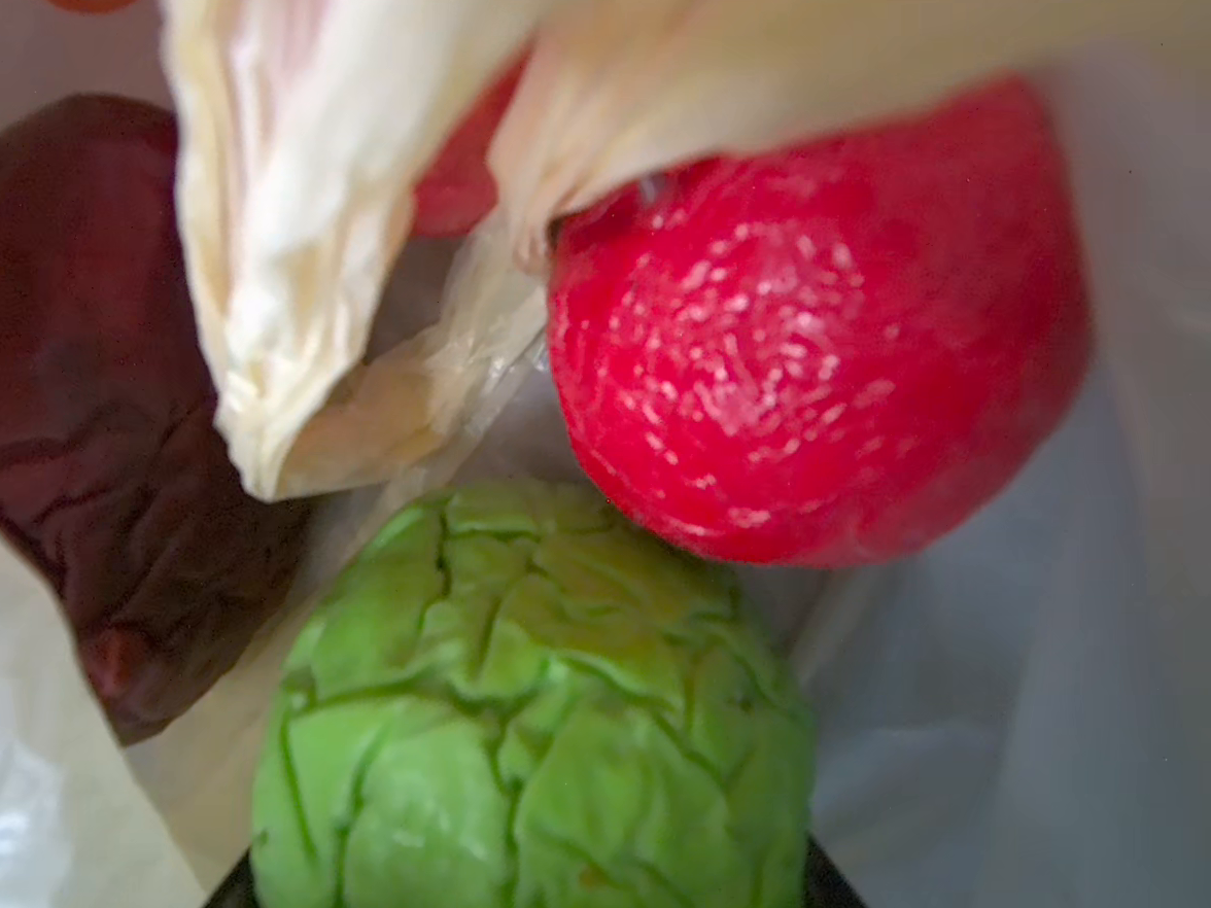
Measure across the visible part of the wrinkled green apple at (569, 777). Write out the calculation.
Real span ≈ 5.6 cm
Opposite edges: (255, 777), (812, 777)
Span in the image = 812 - 255 = 557 px
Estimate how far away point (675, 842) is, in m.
0.061
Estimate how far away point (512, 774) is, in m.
0.061
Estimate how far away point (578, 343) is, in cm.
7.4
